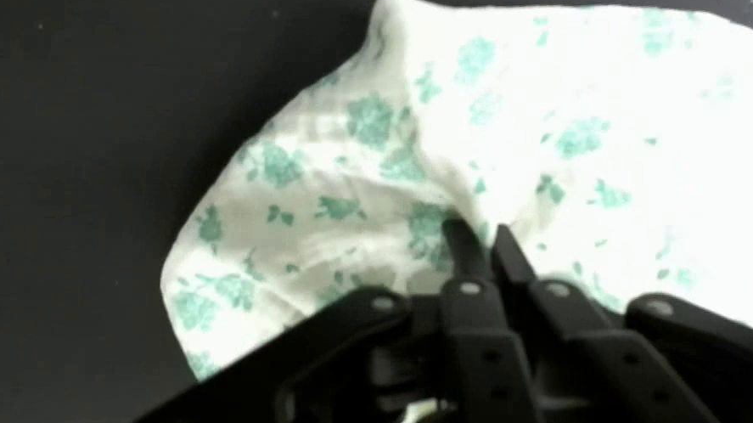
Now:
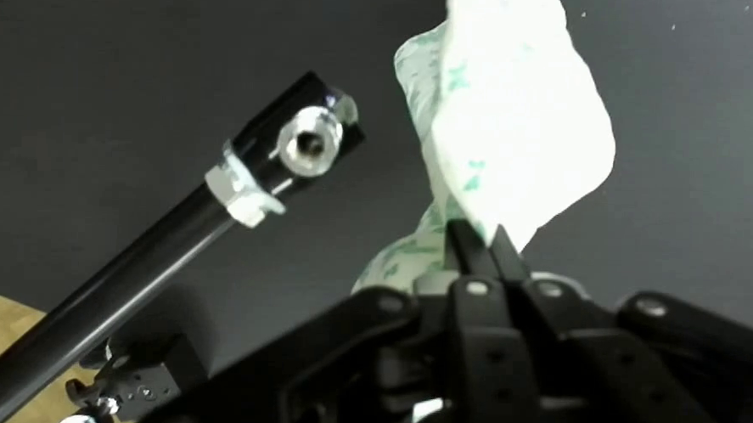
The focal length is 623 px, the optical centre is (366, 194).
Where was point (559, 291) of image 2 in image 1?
on the gripper
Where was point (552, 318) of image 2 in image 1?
on the gripper
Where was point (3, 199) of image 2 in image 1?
out of view
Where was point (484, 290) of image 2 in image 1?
on the gripper
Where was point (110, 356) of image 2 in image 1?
out of view
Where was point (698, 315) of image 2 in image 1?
on the gripper
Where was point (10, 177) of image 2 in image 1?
out of view
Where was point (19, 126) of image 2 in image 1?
out of view
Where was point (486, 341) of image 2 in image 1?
on the gripper
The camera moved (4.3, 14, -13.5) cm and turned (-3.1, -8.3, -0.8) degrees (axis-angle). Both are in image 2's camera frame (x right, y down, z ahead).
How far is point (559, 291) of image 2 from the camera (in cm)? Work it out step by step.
Same point in image 1: it moves with the camera, so can't triangulate
Depth by eye ~ 12.7 cm
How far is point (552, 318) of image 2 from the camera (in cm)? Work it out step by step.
Same point in image 1: it moves with the camera, so can't triangulate
Depth by eye ~ 11.7 cm
